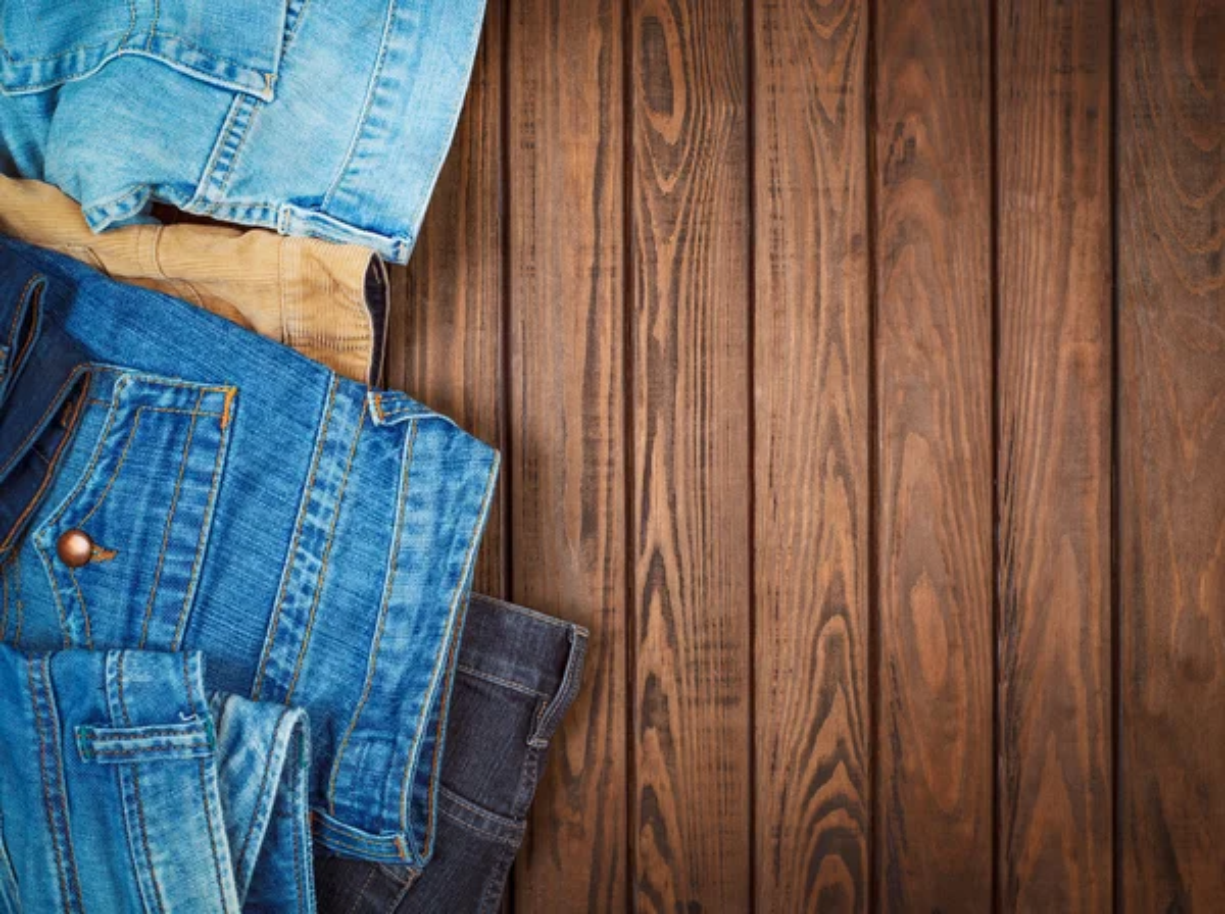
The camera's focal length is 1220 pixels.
How far back from the lens is the jacket pocket seen at [139, 515]? Tell me briefly.

Depth: 510 millimeters.

What size is the belt loop seen at [562, 692] along its longest edge? Tell me briefly.

Somewhere around 55 millimeters.

please estimate depth for the belt loop seen at [562, 692]
Answer in a sentence.

It's about 552 millimeters away.

